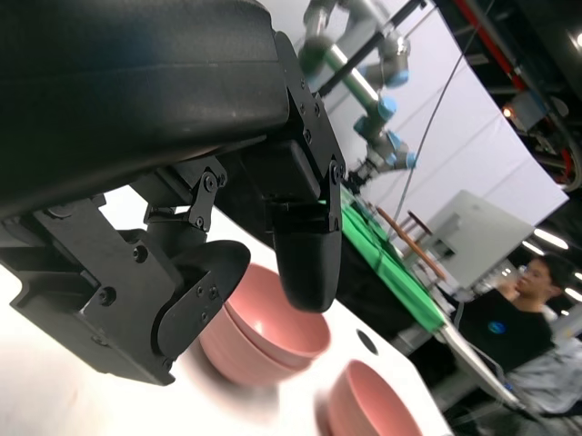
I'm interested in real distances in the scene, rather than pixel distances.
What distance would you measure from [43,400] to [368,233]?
1132 mm

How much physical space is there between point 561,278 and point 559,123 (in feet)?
12.222

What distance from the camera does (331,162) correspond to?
136mm

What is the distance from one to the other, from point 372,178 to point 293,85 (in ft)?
4.994

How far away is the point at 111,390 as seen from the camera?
0.730ft

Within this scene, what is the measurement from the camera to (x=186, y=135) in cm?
6.6

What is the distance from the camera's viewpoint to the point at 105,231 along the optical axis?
0.254 feet

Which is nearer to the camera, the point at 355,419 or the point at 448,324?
the point at 355,419

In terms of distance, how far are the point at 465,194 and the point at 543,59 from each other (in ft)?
10.324

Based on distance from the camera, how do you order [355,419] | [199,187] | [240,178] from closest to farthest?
[199,187], [355,419], [240,178]

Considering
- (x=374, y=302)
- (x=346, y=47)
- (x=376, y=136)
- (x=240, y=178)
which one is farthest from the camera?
(x=346, y=47)

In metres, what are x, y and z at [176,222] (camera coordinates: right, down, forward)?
(-0.046, 0.002, 0.139)

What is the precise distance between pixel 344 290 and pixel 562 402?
1476mm

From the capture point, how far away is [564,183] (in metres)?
4.816

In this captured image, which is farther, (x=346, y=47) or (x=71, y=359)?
(x=346, y=47)

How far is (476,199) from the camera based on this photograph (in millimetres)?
1798

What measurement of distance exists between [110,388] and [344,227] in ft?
2.811

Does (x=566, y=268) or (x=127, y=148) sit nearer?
(x=127, y=148)

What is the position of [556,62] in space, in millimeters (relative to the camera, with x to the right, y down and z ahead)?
(2759, -1656, 3784)

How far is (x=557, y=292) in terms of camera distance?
5.208 ft

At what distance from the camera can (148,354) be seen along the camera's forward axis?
8.9 cm

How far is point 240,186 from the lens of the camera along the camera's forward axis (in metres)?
0.962

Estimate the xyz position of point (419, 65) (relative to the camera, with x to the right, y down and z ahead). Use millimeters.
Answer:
(757, -934, 2194)
